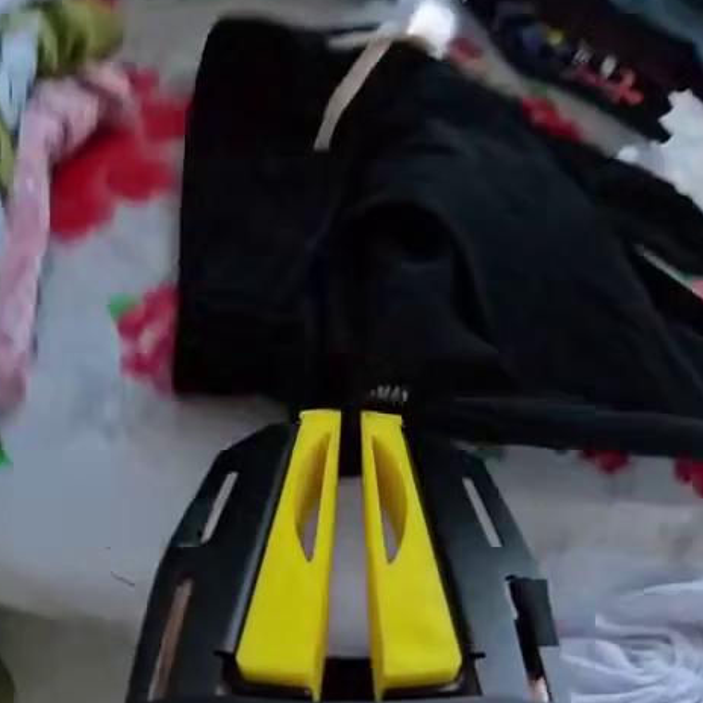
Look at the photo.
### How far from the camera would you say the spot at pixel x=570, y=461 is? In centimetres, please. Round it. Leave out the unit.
32

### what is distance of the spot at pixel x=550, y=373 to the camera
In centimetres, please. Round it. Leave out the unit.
32

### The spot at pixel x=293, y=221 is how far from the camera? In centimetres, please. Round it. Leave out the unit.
30

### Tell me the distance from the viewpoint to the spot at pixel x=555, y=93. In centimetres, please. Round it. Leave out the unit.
60

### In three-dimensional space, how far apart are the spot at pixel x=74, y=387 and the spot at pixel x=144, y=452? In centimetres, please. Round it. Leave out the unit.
6

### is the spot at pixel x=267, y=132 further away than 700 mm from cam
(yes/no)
no

